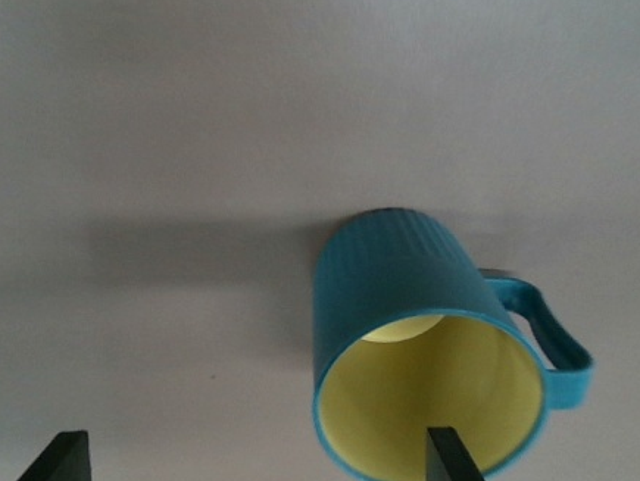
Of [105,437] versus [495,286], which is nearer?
[495,286]

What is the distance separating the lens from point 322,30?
0.239 meters

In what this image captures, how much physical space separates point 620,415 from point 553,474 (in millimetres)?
54

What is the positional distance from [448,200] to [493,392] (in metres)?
0.090

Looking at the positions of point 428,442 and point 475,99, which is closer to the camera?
point 428,442

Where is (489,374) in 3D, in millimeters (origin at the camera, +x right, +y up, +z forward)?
(70, -55, 239)

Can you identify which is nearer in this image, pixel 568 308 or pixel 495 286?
pixel 495 286

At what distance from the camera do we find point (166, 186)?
0.265 meters

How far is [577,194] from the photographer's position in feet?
0.900

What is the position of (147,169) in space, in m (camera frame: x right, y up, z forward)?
(-0.080, 0.033, 0.261)

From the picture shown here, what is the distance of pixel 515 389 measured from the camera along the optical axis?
0.222 metres

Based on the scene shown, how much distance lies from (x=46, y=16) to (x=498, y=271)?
9.42 inches

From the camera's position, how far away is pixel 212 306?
11.51 inches

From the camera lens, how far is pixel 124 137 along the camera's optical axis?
0.835ft

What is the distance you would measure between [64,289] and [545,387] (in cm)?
22.7

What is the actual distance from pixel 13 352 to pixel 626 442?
35.1 cm

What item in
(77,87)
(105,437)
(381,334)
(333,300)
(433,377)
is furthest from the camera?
(105,437)

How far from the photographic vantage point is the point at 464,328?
267mm

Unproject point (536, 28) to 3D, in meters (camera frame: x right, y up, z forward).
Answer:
(0.092, 0.090, 0.242)

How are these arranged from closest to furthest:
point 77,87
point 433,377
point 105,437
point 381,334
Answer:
point 77,87, point 433,377, point 381,334, point 105,437

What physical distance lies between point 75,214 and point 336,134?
5.13 inches

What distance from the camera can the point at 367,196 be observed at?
0.890 feet

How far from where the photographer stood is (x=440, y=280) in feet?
0.690
